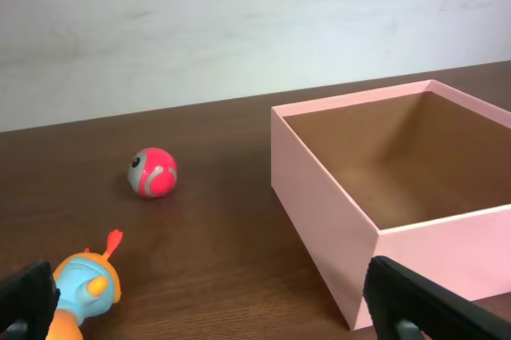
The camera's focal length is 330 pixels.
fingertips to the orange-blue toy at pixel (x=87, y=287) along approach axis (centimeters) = 11
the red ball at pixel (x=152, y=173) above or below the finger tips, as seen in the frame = above
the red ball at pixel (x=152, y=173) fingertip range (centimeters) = 29
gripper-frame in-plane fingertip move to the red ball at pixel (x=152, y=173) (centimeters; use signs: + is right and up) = [-7, -11]
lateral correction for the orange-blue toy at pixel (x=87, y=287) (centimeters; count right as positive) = -10
